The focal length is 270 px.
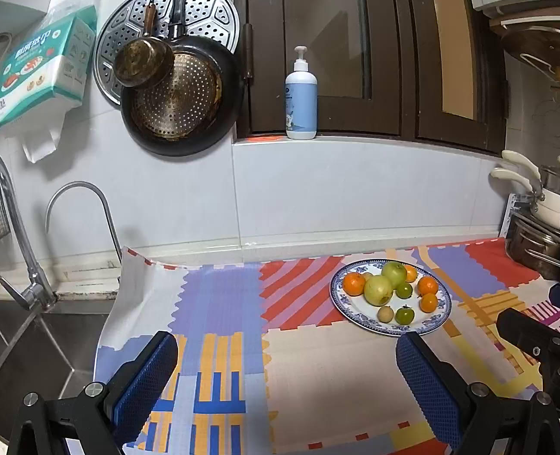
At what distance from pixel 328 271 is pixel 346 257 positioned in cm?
5.8

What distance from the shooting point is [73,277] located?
19.80 inches

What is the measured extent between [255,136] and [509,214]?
2.254 feet

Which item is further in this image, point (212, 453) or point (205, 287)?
point (205, 287)

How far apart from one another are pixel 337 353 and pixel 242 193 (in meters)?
0.33

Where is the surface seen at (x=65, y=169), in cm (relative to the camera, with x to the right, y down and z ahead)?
(-46.1, -14.1, 42.8)

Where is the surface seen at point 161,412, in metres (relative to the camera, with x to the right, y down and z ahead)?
(-0.141, 0.209, 0.230)

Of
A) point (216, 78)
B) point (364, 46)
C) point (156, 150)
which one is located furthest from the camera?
point (364, 46)

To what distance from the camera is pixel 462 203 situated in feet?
1.81

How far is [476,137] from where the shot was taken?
0.55 m

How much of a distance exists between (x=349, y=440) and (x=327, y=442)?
0.02m

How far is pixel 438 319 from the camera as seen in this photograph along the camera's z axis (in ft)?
1.12

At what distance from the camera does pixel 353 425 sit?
0.22 meters

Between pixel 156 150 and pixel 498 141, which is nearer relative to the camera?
pixel 156 150

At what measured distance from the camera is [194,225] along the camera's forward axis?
514 millimetres

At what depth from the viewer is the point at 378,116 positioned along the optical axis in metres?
0.53

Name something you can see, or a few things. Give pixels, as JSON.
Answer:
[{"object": "sink", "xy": [8, 353]}]

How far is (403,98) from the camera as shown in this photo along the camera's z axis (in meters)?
0.51
